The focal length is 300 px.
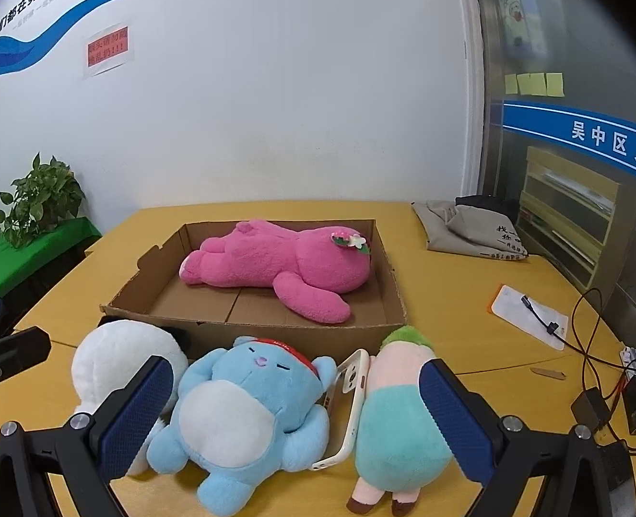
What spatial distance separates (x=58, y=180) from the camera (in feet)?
2.849

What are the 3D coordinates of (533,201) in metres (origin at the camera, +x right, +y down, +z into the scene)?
(0.709, -0.192, 0.771)

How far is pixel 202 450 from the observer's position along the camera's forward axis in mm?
217

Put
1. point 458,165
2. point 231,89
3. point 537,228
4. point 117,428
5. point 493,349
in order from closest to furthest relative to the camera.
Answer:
point 117,428 → point 493,349 → point 537,228 → point 231,89 → point 458,165

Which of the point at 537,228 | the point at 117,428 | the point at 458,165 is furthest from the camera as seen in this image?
the point at 458,165

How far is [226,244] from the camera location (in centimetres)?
54.4

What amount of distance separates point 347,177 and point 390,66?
0.440 meters

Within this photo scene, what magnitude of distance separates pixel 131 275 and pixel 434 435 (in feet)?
2.286

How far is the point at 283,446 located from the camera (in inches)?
9.66

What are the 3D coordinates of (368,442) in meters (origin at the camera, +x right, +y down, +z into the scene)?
(0.049, 0.163, 0.225)

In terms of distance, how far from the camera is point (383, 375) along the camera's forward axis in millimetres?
284

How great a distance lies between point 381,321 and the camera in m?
0.475

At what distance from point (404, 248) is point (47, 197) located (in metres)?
1.349

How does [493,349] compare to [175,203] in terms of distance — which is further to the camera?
[175,203]

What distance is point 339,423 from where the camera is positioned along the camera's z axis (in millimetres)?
315

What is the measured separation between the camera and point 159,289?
0.538 m

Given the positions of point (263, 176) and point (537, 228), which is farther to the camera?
point (263, 176)

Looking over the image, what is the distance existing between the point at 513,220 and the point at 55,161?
1.947 metres

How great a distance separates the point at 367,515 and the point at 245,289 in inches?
17.27

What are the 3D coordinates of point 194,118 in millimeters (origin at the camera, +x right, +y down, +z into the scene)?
(-437, -516, 920)

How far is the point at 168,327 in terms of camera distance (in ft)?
1.163

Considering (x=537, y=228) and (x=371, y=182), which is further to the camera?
(x=371, y=182)

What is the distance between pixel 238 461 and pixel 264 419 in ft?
0.158
